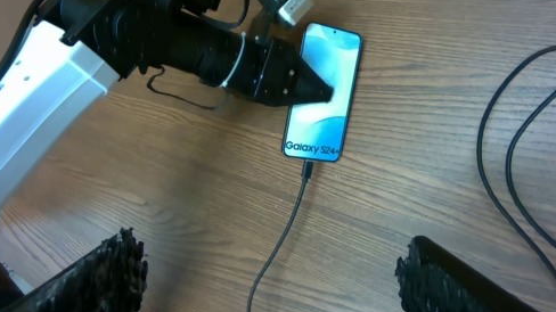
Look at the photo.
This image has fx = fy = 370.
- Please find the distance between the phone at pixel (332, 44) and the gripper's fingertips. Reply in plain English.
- I estimate 38.6 centimetres.
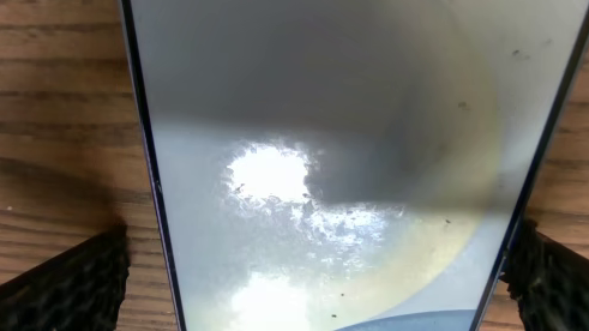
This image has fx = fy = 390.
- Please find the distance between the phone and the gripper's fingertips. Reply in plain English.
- I estimate 5.7 centimetres.
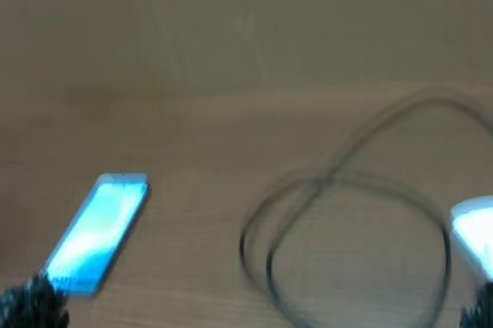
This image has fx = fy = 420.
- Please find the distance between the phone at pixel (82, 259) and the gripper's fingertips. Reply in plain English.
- I estimate 43.0 centimetres.
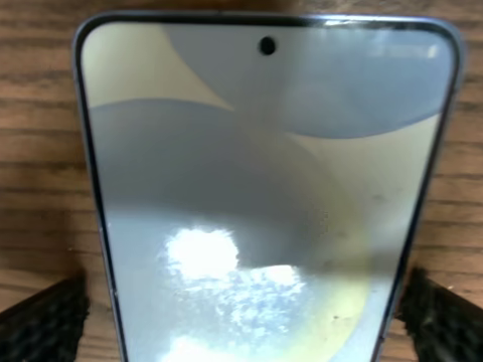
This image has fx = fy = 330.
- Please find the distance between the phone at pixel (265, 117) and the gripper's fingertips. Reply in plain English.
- I estimate 5.3 centimetres.
